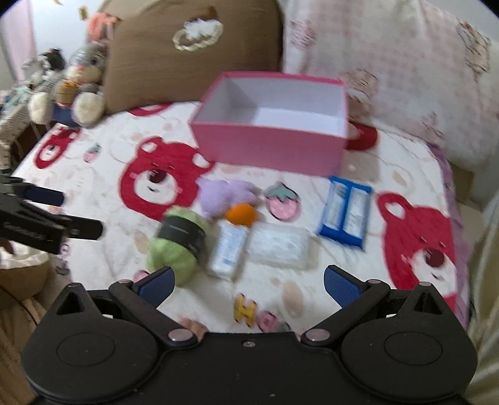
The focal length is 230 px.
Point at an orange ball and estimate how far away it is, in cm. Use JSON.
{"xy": [241, 214], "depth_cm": 38.3}
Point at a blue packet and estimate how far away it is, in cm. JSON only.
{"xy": [345, 213], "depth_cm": 37.6}
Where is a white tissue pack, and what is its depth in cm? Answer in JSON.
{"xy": [229, 249], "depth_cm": 36.0}
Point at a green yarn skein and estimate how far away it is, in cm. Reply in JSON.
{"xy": [178, 243], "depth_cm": 31.8}
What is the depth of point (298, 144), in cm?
38.2
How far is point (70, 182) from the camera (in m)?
0.522
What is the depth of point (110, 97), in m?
0.628
